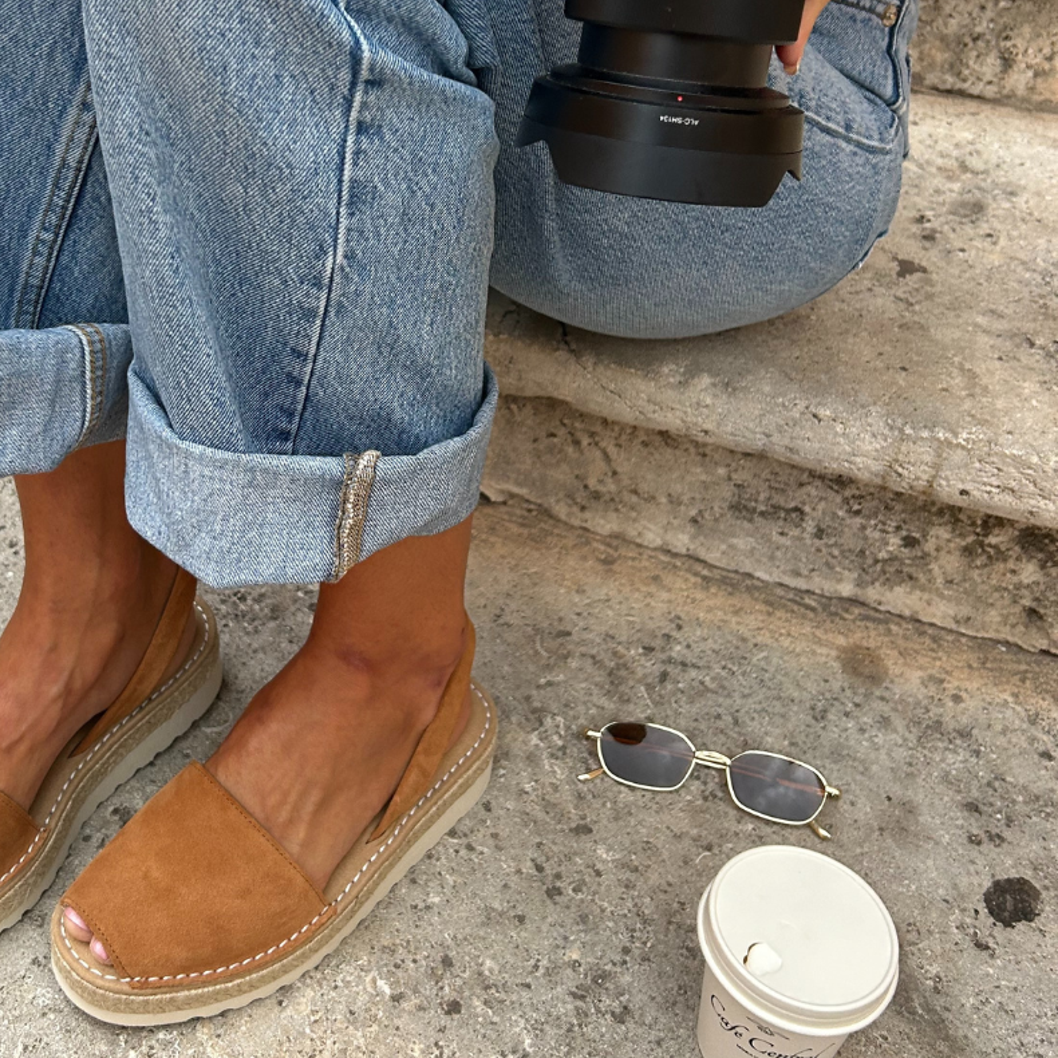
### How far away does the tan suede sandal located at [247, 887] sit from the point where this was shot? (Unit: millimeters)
Approx. 869mm.

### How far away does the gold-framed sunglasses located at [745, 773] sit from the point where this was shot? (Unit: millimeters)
Approx. 967mm.

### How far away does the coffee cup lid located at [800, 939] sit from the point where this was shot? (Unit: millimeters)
Approx. 807mm.

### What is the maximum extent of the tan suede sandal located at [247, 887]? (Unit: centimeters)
Approx. 21.6cm.

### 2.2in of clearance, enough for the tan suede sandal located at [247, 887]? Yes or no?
No.

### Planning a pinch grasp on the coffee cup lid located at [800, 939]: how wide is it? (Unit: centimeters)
Approx. 8.6cm.

